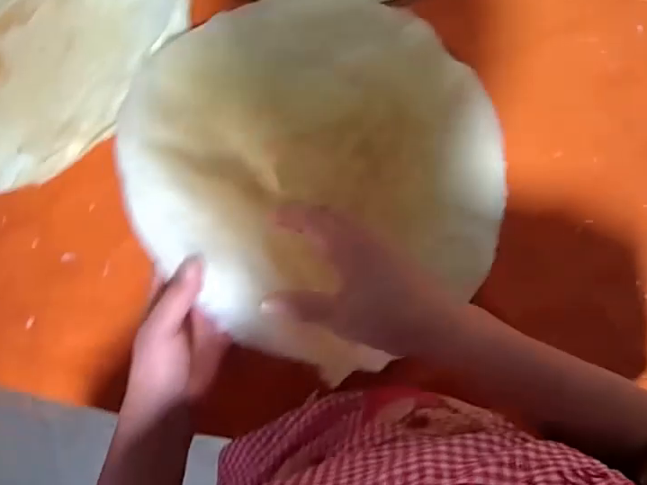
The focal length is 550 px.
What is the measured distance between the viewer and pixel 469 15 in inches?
21.57

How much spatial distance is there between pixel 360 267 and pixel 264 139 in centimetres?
21.6

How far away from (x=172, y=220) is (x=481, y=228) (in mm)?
308

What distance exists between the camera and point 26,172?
528 millimetres

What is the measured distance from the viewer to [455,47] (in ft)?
1.78

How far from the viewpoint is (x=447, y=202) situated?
1.776ft

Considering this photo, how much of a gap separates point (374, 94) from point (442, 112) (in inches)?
2.79

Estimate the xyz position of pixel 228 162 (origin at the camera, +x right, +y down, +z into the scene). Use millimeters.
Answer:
(-84, -70, 478)

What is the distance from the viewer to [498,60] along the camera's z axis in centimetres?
54.9

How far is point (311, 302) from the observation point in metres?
0.34

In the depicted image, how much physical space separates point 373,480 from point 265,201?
26.6cm

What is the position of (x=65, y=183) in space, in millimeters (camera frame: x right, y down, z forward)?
(-273, -66, 541)

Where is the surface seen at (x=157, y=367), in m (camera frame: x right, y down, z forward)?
(-0.120, 0.089, 0.379)

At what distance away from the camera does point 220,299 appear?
15.61 inches

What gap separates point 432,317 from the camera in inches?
13.96

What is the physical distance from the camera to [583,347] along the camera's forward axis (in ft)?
1.81
